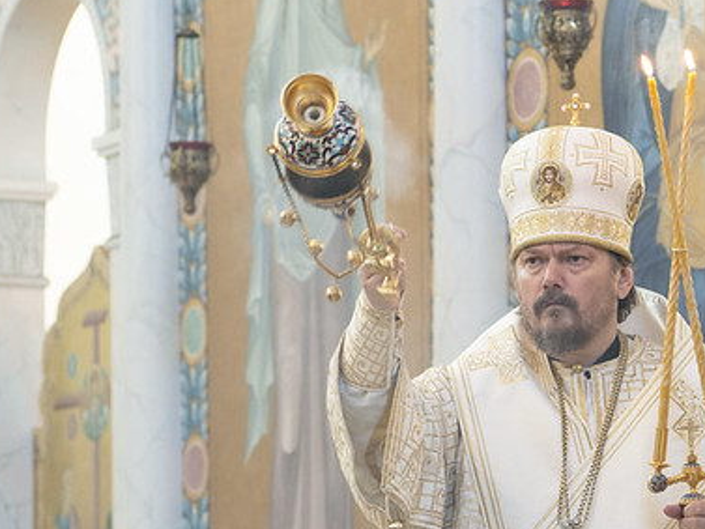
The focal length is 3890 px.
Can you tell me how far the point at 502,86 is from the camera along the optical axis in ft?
52.7

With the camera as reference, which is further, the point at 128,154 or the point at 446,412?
the point at 128,154

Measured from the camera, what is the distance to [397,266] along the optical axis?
22.1 ft

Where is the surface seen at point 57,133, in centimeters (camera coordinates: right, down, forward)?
(-201, -89, 2656)

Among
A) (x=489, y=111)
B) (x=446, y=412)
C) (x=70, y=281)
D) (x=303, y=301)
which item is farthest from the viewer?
(x=70, y=281)

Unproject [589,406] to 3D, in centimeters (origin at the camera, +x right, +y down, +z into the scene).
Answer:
(46, 28, 757)

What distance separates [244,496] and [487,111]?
14.1 ft

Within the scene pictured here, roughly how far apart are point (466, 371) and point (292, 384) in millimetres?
11452

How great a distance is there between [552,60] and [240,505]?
4966 millimetres

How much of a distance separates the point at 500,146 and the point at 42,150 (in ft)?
29.5

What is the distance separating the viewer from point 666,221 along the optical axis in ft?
47.8

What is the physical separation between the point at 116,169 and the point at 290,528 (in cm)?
349

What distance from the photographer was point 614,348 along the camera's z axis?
762cm

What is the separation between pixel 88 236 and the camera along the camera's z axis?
26.0 m

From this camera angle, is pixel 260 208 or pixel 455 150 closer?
pixel 455 150

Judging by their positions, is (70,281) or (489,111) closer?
(489,111)

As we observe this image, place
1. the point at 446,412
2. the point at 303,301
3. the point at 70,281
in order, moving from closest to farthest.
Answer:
the point at 446,412, the point at 303,301, the point at 70,281

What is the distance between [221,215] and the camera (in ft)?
66.1

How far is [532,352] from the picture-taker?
7.67 meters

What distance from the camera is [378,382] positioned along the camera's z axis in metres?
7.03

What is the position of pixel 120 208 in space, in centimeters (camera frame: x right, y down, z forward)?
(-126, -30, 2114)

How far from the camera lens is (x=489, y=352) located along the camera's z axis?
7.70 meters

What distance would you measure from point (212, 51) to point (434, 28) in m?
3.73
